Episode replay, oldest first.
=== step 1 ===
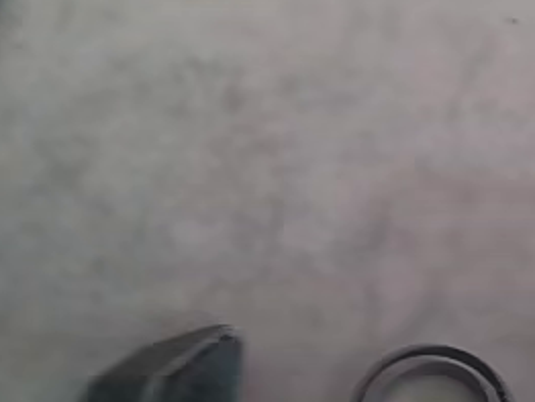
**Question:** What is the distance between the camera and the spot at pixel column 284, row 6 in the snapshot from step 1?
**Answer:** 15.5 cm

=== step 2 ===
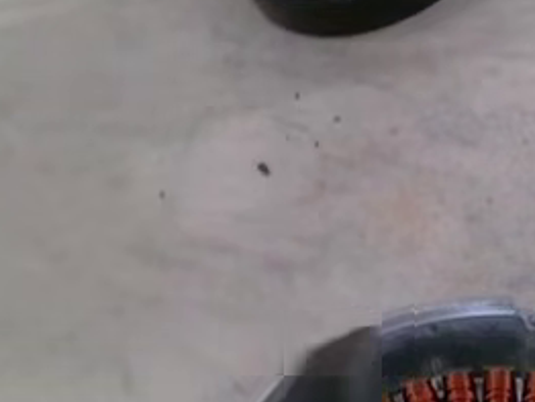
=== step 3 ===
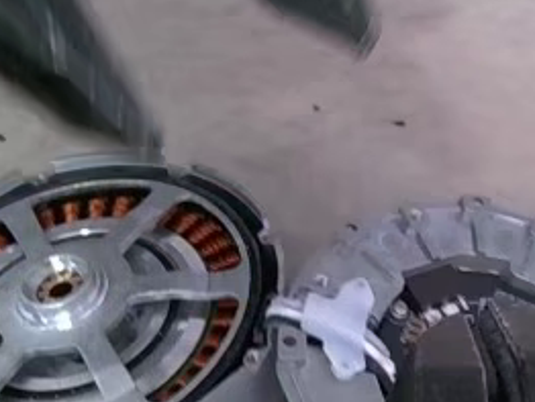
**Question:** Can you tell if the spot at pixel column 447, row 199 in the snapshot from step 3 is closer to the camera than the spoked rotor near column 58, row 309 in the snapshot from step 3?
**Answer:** nope

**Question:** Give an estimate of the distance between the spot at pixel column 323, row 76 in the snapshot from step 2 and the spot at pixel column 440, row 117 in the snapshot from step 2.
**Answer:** 3.4 cm

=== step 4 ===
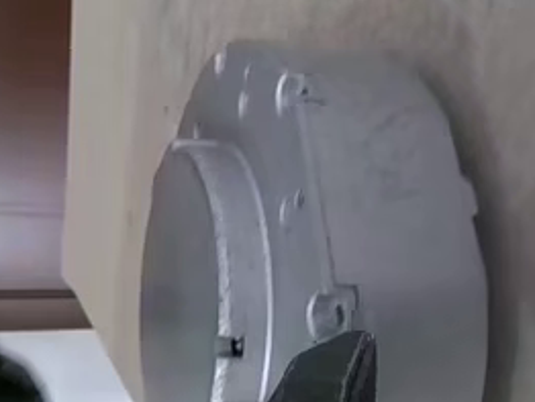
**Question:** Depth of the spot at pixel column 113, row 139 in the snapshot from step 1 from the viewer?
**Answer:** 13.8 cm

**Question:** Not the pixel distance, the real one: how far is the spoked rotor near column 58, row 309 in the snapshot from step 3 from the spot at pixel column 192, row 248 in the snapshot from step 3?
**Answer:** 3.0 cm

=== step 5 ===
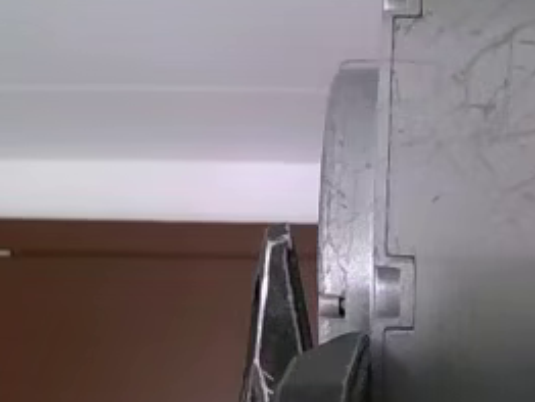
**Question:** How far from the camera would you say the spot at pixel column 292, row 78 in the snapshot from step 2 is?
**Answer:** 20.6 cm

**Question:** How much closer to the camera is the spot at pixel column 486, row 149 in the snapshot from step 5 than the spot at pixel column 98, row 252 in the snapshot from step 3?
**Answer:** 8.5 cm

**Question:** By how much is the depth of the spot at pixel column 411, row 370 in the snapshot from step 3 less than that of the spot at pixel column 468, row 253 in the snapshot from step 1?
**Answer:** 3.8 cm

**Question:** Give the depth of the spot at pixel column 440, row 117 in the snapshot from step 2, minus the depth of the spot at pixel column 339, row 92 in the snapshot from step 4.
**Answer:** 6.6 cm

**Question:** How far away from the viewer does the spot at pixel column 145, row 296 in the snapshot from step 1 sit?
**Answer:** 11.9 cm

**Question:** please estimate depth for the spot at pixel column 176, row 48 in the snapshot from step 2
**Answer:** 22.8 cm

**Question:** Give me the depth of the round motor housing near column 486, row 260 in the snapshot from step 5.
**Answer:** 8.7 cm

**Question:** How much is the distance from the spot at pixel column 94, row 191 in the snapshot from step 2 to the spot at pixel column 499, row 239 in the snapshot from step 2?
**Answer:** 9.8 cm

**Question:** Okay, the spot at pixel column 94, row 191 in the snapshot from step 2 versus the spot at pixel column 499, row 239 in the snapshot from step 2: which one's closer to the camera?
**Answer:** the spot at pixel column 499, row 239 in the snapshot from step 2

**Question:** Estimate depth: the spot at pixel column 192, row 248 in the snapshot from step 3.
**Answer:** 17.7 cm

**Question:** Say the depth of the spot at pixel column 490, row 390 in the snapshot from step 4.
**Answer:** 12.5 cm

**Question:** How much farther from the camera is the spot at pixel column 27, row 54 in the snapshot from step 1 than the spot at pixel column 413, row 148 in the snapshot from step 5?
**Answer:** 6.2 cm

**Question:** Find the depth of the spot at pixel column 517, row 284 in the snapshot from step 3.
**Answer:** 14.7 cm

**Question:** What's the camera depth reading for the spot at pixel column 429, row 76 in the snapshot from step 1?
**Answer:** 13.9 cm

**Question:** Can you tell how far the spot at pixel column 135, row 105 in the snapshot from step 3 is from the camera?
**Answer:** 14.3 cm

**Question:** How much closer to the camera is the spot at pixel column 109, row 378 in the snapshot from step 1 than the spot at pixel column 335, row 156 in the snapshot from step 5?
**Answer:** 2.8 cm

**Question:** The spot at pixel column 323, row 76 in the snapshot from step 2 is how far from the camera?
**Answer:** 20.3 cm

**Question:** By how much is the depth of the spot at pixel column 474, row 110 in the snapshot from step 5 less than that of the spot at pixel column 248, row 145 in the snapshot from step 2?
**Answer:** 10.4 cm

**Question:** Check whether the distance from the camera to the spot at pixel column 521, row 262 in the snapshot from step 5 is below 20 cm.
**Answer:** yep

